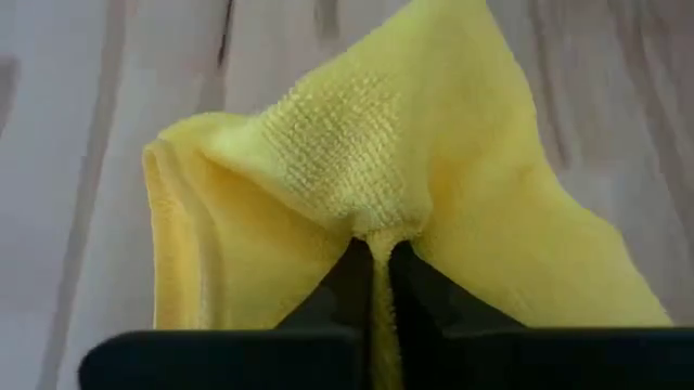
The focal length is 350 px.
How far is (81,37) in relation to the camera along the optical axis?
0.458 feet

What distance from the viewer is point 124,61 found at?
135 mm

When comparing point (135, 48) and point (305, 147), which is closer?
point (305, 147)

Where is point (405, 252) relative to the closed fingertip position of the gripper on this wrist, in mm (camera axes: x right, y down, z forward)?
(5, -4, -17)

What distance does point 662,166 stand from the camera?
0.110 metres

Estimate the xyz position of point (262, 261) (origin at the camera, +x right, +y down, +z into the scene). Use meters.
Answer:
(-0.024, 0.019, 0.101)

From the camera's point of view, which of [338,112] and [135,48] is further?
[135,48]

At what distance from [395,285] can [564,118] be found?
0.084 m

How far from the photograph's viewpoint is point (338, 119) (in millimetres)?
95

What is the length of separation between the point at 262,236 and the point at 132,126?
70 mm

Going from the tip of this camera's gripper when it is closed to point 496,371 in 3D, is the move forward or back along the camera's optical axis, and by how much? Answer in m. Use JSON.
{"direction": "back", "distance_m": 0.068}

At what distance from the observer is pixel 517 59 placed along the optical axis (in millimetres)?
123

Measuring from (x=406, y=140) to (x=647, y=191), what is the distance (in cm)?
8.0

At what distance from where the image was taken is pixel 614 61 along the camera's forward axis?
12.0 cm

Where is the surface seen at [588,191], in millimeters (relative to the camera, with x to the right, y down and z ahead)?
(76, -2, 109)

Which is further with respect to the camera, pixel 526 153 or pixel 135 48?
pixel 135 48

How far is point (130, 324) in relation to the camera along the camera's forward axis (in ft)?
0.358

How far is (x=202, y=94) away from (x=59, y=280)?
78 mm

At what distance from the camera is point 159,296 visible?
107 mm

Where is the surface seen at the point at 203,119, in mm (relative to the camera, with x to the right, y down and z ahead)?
(-47, -25, 116)

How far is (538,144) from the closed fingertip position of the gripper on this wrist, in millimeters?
61

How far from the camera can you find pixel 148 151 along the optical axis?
117 millimetres

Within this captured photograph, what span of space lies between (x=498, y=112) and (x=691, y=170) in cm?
6.3

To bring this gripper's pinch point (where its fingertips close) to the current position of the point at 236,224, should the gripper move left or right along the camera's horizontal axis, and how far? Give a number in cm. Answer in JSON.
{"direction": "left", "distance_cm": 4.2}

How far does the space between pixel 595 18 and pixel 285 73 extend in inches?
4.46
